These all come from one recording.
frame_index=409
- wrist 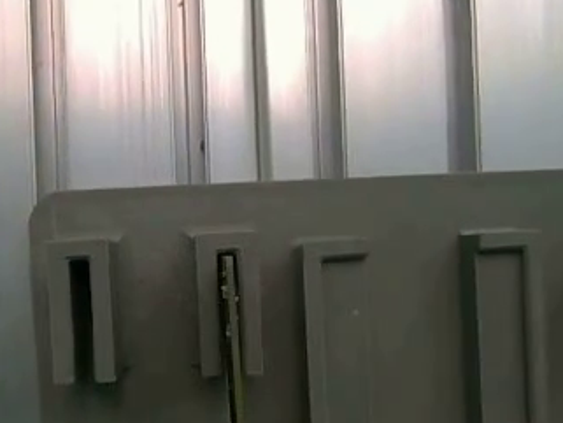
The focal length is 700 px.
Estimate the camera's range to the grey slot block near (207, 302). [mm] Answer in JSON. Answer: {"result_mm": 180}
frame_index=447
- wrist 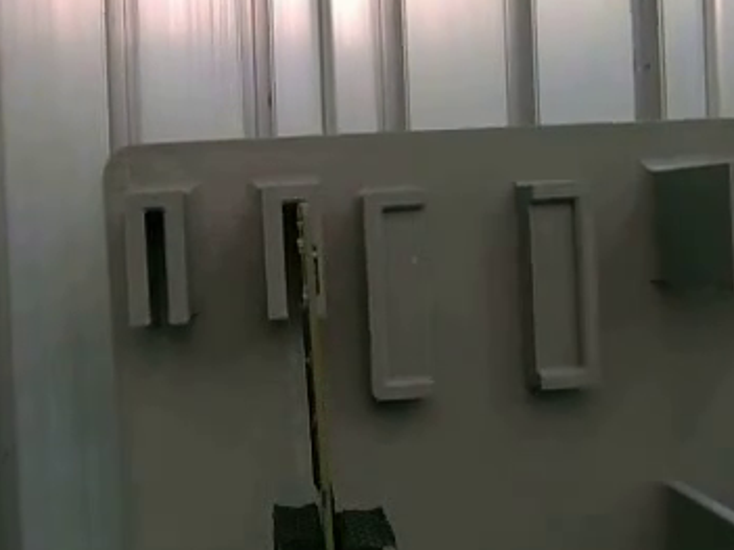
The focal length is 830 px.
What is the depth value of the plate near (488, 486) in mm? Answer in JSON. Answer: {"result_mm": 252}
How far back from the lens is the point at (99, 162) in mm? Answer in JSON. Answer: {"result_mm": 235}
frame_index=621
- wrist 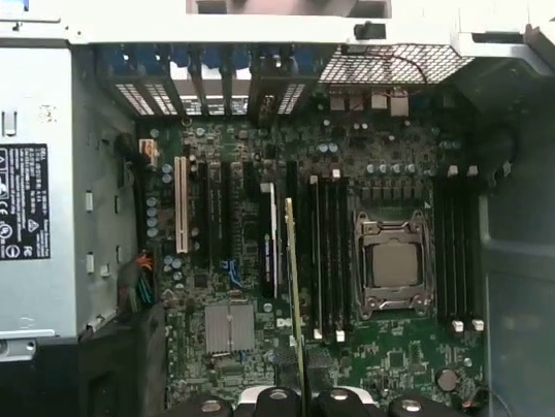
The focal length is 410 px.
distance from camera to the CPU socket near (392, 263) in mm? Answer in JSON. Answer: {"result_mm": 388}
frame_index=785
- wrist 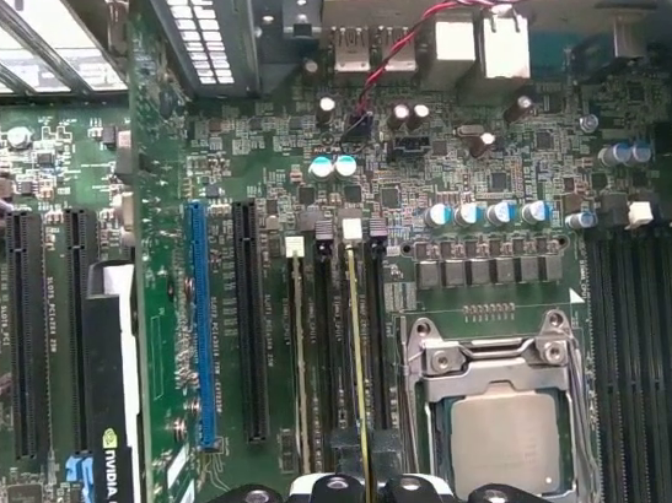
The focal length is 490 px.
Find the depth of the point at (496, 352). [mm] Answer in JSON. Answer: {"result_mm": 192}
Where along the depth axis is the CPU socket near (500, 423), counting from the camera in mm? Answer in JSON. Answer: {"result_mm": 189}
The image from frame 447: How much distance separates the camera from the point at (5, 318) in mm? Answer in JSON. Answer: {"result_mm": 235}
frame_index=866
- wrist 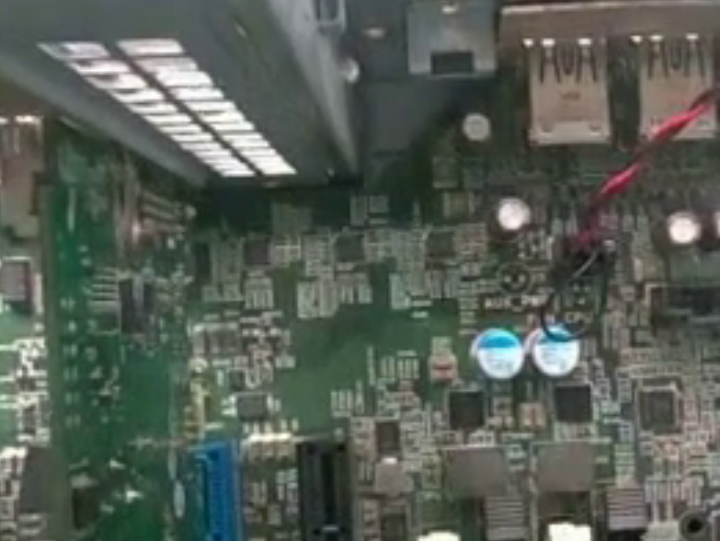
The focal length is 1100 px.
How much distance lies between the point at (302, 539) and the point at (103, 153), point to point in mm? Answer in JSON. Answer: {"result_mm": 79}
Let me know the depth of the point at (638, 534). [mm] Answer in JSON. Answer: {"result_mm": 169}
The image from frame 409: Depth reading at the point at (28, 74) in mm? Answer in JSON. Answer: {"result_mm": 194}
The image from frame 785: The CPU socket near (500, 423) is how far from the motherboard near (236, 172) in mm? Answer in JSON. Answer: {"result_mm": 143}
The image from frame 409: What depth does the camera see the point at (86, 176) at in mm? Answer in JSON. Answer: {"result_mm": 194}
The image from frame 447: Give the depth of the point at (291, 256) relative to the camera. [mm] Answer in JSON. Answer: {"result_mm": 229}
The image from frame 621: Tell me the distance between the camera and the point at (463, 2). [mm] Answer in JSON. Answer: {"result_mm": 432}
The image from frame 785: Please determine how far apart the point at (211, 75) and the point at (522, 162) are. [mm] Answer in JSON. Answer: {"result_mm": 128}
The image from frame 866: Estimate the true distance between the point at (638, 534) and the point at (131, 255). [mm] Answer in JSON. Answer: {"result_mm": 88}
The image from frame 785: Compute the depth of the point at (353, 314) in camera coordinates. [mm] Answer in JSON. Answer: {"result_mm": 180}
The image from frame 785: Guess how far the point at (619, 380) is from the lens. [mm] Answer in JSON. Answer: {"result_mm": 201}
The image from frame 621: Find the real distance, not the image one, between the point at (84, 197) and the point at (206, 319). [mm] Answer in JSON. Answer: {"result_mm": 169}
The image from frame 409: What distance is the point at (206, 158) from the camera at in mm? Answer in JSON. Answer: {"result_mm": 201}
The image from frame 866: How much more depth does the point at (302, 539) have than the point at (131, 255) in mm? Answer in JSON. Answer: {"result_mm": 39}
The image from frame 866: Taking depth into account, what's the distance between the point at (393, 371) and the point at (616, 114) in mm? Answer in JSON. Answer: {"result_mm": 58}
